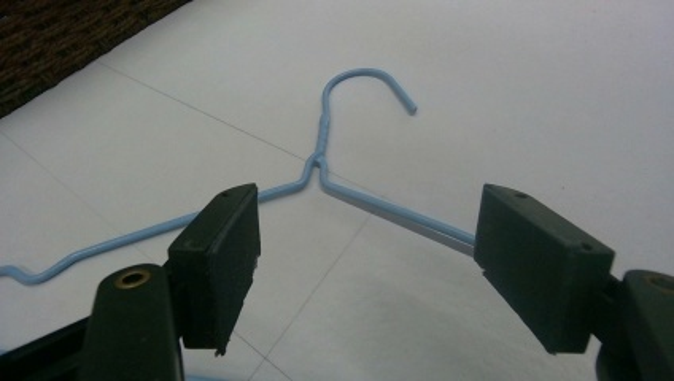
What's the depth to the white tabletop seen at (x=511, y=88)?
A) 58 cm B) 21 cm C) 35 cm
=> B)
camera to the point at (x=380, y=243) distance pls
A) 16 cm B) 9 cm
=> A)
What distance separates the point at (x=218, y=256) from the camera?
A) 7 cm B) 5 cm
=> A)
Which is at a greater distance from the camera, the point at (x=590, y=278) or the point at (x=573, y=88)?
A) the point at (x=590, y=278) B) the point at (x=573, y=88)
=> B)
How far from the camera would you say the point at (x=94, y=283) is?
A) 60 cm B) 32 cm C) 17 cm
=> C)
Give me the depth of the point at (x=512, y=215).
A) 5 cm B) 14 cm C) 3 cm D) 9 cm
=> D)
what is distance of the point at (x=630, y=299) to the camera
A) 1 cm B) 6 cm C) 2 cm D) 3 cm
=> B)
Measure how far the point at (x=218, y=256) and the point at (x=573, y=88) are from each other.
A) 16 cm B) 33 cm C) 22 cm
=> C)
